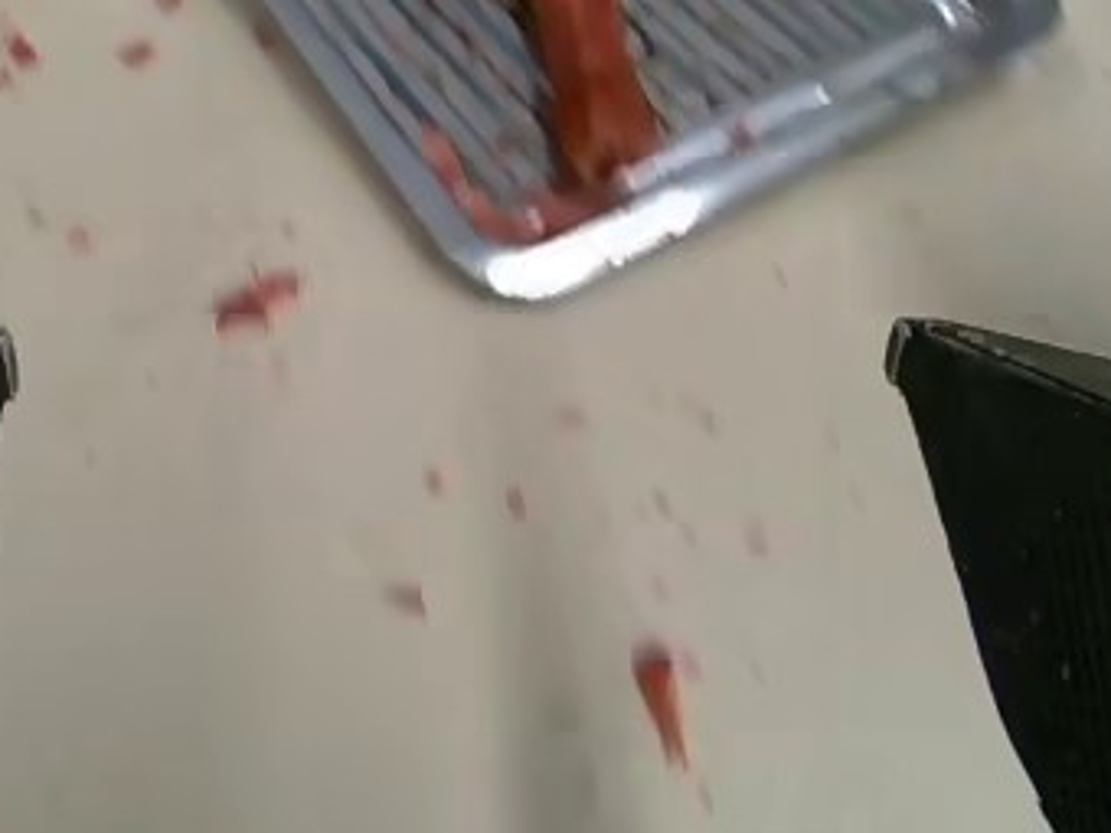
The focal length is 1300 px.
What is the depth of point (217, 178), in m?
0.242
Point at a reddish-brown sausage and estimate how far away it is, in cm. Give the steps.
Location: (606, 129)
Edge pixels: (537, 27), (616, 6)
Span in the image = sqrt((616 - 537)**2 + (27 - 6)**2) = 82 px
Real span ~ 1.6 cm
Distance = focal length * real span / span in the image = 1300 * 1.6 / 82 = 25.4 cm
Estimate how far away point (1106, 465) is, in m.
0.076
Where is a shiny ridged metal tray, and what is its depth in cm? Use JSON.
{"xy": [808, 8], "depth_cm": 27.2}
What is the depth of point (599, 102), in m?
0.237
